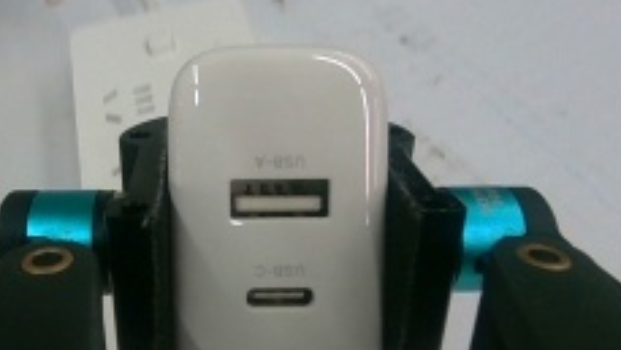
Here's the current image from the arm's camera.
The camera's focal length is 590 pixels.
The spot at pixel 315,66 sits 3.6 in from the camera.
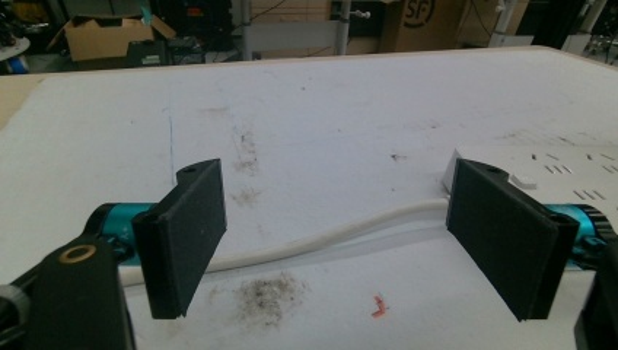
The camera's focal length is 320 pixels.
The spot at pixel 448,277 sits 6.7 in from the camera.
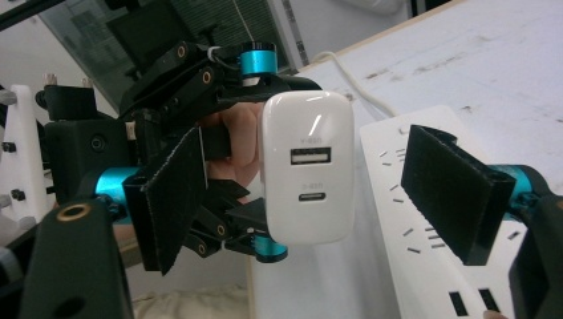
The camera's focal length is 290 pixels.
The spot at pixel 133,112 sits 6.3 in from the camera.
